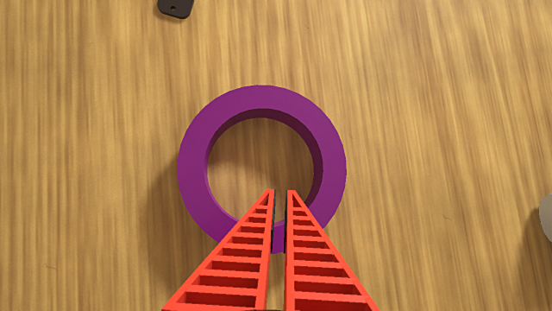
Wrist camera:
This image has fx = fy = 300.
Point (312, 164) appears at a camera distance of 8.6 inches.
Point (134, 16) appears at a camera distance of 8.5 inches.
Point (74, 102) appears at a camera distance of 8.0 inches.
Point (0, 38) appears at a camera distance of 8.0 inches.
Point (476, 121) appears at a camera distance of 9.5 inches.
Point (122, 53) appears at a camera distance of 8.4 inches.
